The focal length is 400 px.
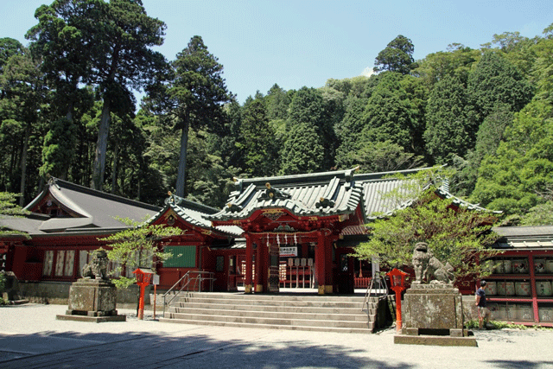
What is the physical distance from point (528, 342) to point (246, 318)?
25.4ft

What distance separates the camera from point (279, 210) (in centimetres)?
1419

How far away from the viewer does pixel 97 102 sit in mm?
45812

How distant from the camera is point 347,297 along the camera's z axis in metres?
13.4

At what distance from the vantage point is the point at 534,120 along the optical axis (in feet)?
93.0

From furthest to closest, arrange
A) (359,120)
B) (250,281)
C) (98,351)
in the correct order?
(359,120), (250,281), (98,351)

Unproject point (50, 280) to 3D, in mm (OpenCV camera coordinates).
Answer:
(-11401, 4840, 20062)

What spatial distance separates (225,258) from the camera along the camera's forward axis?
1856 cm

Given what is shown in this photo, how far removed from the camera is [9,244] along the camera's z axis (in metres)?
20.0

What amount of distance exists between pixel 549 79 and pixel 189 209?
35255mm

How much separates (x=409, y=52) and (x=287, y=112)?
2413 cm

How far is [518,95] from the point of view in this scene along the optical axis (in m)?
40.2

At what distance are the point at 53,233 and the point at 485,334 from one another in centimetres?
1851

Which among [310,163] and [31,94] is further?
[310,163]

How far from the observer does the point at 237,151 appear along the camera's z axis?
50625 millimetres

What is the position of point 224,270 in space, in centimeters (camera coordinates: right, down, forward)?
(-244, 404, 1858)

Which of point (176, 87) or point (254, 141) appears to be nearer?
point (176, 87)

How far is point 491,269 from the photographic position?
13508mm

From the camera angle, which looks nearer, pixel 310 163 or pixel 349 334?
pixel 349 334

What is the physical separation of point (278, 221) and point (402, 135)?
1259 inches

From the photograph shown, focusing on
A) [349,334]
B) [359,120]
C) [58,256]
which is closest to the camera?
[349,334]

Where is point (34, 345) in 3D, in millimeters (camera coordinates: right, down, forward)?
(-5267, 3505, 8672)

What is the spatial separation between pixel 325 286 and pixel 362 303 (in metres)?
2.53
